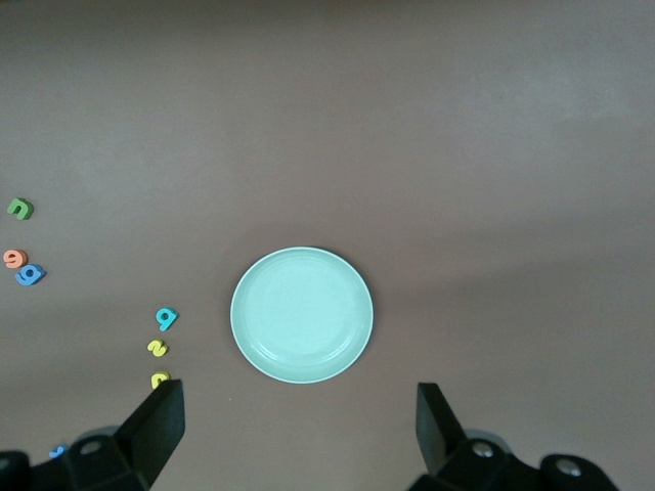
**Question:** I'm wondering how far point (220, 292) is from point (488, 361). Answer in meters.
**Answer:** 0.410

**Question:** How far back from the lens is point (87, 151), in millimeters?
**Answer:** 535

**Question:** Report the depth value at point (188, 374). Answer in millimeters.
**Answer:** 590

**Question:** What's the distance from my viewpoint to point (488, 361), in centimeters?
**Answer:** 59.0

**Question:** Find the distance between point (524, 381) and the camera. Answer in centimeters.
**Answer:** 59.6

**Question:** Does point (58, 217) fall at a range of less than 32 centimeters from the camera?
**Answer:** No.

